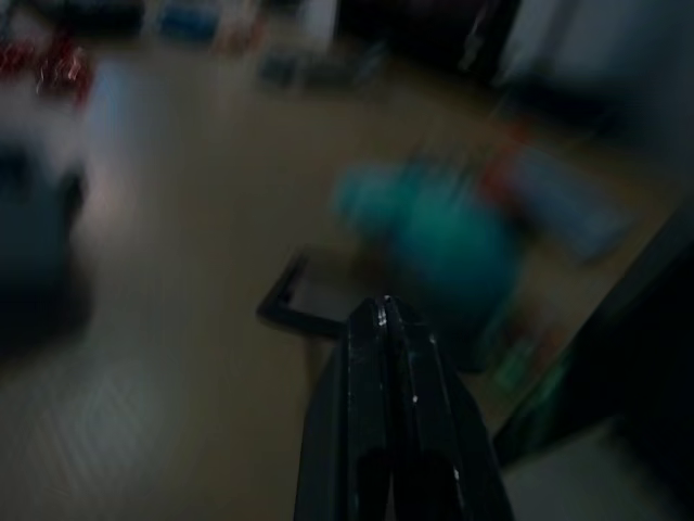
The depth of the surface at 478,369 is two hundred millimetres.
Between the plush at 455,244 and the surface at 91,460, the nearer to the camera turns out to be the surface at 91,460.
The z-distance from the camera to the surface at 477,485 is sixty-one millimetres.
